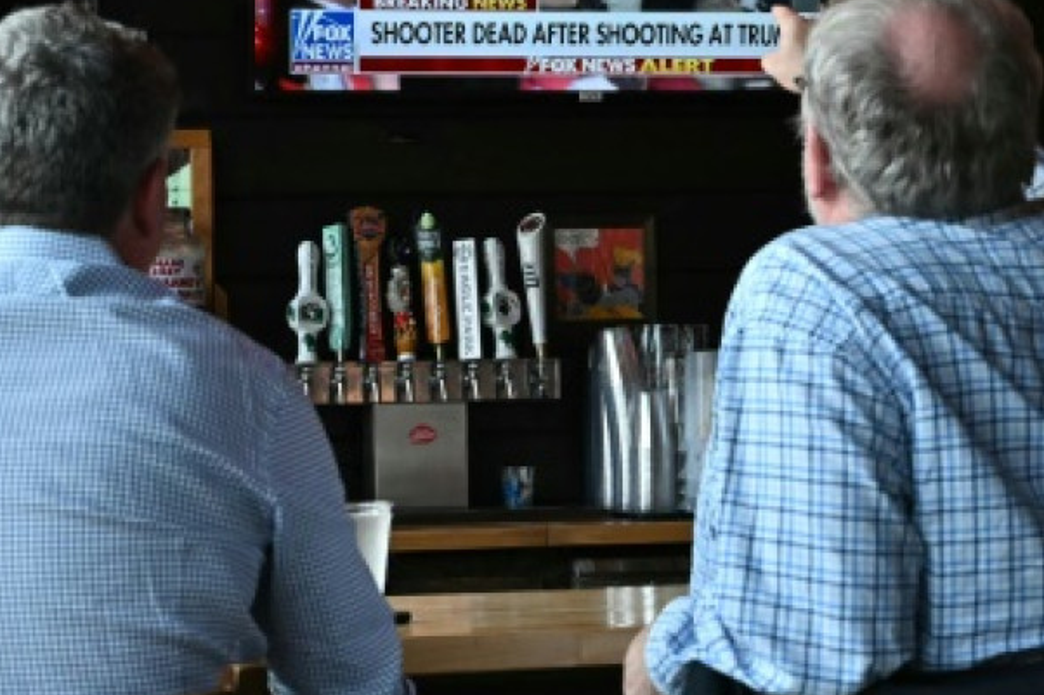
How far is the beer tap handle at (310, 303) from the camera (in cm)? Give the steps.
Endpoints: (298, 243), (315, 364)
Actual size ≈ 23.6 cm
Size in the image = √((315 − 298)² + (364 − 243)²) = 122 px
Focal length ≈ 2670 px
Depth = focal length × actual size ÷ size in the image = 2670 × 23.6 ÷ 122 = 516.5 cm
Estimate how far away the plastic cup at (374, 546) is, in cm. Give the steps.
Endpoints: (372, 500), (379, 593)
Actual size ≈ 9.5 cm
Size in the image = √((379 − 372)² + (593 − 500)²) = 93 px
Depth = focal length × actual size ÷ size in the image = 2670 × 9.5 ÷ 93 = 272.7 cm
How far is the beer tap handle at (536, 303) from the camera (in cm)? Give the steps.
Endpoints: (531, 214), (540, 394)
Actual size ≈ 35.6 cm
Size in the image = √((540 − 531)² + (394 − 214)²) = 180 px
Depth = focal length × actual size ÷ size in the image = 2670 × 35.6 ÷ 180 = 528.1 cm
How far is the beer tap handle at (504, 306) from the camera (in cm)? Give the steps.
Endpoints: (498, 239), (504, 360)
Actual size ≈ 23.8 cm
Size in the image = √((504 − 498)² + (360 − 239)²) = 121 px
Depth = focal length × actual size ÷ size in the image = 2670 × 23.8 ÷ 121 = 525.2 cm
